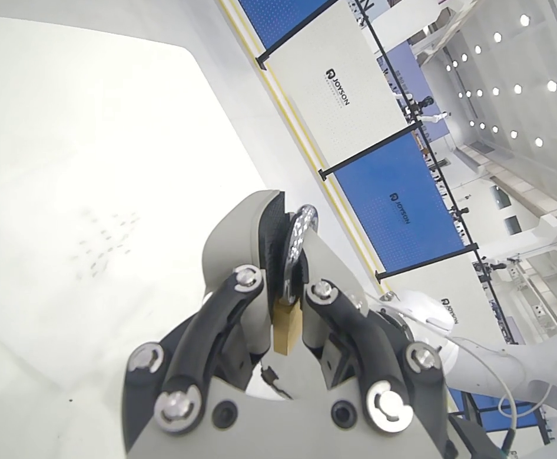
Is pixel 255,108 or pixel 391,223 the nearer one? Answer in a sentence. Between pixel 255,108 and pixel 391,223, the one that comes first in depth is pixel 255,108.
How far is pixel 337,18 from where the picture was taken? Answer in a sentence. Pixel 337,18 appears at a camera distance of 2.49 metres.
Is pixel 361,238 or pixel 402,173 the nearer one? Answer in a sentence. Comparing how far pixel 361,238 and pixel 402,173 are from the camera, the nearer is pixel 402,173.
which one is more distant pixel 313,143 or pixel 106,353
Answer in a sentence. In this photo, of pixel 313,143 and pixel 106,353, the more distant one is pixel 313,143.
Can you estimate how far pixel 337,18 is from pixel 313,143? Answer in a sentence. The distance separating pixel 313,143 and pixel 337,18 is roughly 1.20 metres.
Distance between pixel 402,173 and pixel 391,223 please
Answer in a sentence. distance from pixel 402,173 to pixel 391,223 is roughly 0.59 metres
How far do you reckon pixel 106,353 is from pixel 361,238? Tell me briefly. Straight-line distance, pixel 106,353 to pixel 361,238: 3.29 metres.
